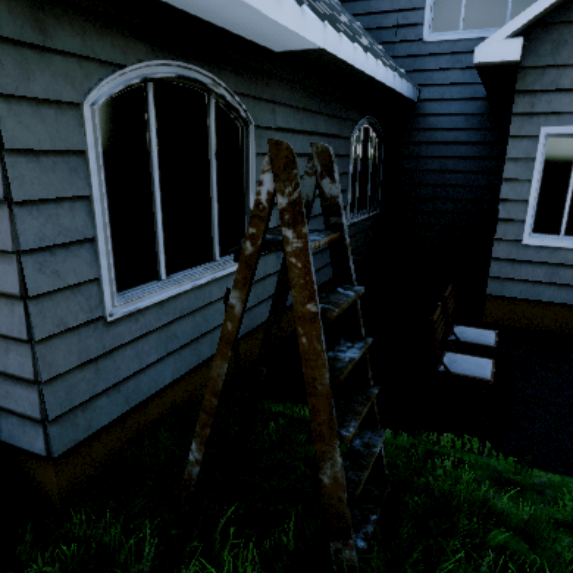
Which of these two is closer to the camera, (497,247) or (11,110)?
(11,110)

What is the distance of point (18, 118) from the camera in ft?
7.80

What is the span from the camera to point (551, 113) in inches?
217

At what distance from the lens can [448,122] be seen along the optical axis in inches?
343

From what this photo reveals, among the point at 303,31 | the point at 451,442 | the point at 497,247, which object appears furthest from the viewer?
the point at 497,247

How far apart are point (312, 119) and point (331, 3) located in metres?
2.21

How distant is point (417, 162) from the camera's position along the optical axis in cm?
910

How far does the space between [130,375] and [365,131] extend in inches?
239

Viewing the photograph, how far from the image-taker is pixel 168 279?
11.9 feet

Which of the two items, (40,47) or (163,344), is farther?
(163,344)

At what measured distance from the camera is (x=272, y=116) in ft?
15.7

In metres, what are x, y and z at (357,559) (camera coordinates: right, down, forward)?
(0.37, 1.40, 2.36)

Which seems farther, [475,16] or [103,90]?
[475,16]

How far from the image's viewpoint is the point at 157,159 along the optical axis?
11.2 ft

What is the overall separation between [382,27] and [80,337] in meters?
8.39

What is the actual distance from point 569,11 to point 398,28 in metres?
3.99

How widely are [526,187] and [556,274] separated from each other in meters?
1.15

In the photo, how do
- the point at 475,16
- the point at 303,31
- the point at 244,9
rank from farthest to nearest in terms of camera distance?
the point at 475,16
the point at 303,31
the point at 244,9

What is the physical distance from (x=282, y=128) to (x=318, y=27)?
1.00 metres

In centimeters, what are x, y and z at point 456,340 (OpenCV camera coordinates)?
(171, 55, 469)

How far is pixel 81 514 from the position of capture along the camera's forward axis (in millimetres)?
2918

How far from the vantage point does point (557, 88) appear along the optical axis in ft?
17.8

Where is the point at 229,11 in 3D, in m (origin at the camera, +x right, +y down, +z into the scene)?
(-0.40, -1.94, 3.41)
